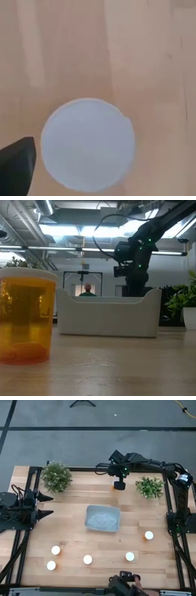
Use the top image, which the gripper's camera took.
The round white cap at (x=88, y=143) is approximately 1.6 inches in width.
The round white cap at (x=88, y=143) is at a depth of 4.2 inches.
